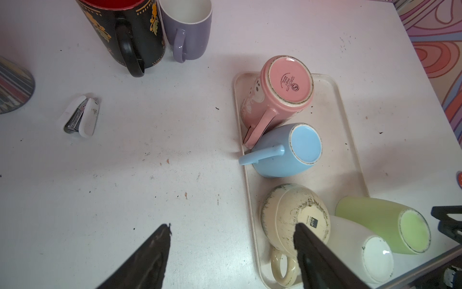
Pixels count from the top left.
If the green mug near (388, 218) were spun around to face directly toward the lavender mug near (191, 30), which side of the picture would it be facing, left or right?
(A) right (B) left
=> B
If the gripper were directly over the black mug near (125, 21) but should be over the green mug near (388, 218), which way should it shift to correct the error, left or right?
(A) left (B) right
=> B
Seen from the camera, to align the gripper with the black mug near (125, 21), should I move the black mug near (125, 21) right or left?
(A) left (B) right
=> B
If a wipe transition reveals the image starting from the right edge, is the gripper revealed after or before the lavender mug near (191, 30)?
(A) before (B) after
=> A
